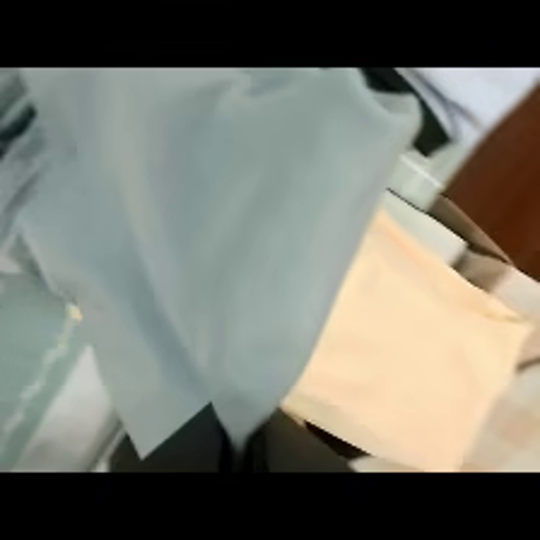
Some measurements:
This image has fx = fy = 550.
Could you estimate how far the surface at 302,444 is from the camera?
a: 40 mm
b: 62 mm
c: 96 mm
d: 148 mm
d
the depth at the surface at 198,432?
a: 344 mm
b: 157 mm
b
